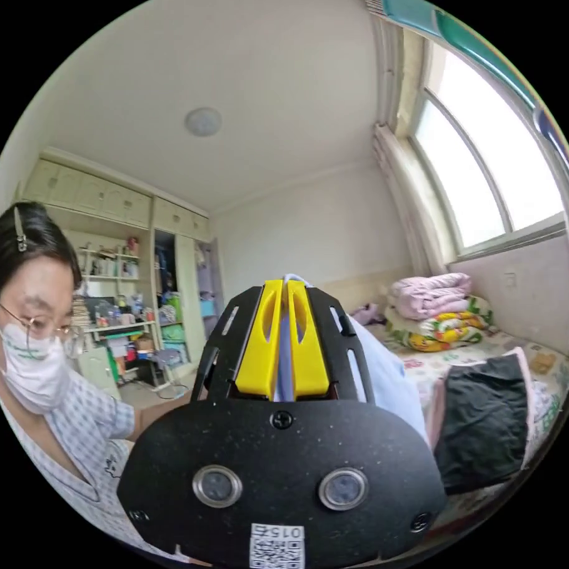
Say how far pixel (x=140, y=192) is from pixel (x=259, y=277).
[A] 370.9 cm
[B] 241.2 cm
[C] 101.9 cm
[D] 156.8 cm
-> A
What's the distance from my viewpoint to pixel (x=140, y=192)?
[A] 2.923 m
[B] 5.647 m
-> A
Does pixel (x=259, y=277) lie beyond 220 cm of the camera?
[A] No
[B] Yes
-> B
